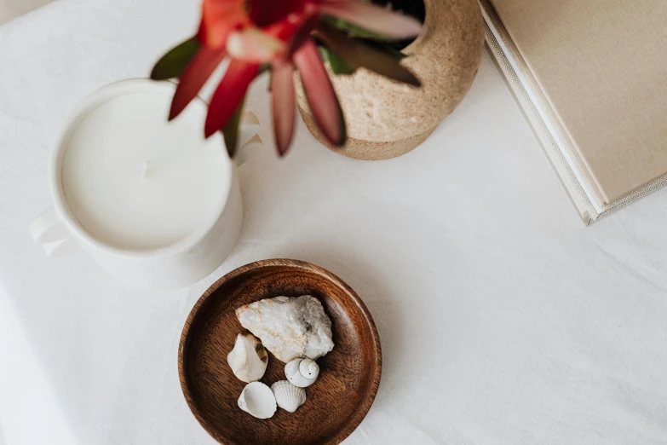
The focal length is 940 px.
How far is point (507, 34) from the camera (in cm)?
56.9
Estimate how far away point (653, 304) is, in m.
0.593
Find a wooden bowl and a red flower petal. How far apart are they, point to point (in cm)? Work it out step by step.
Wooden bowl: pixel (323, 395), depth ≈ 56.8 cm
Red flower petal: pixel (320, 93), depth ≈ 38.7 cm
Offset across the image ≈ 15.9 cm
Depth offset = 56.8 − 38.7 = 18.1 cm
Distance = √(offset across the image² + depth offset²) = √(15.9² + 18.1²) = 24.1 cm
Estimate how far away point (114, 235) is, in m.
0.493
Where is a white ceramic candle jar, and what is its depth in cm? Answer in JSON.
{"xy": [141, 188], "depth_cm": 49.7}
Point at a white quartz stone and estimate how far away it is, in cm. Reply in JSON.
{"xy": [289, 326], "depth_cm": 55.5}
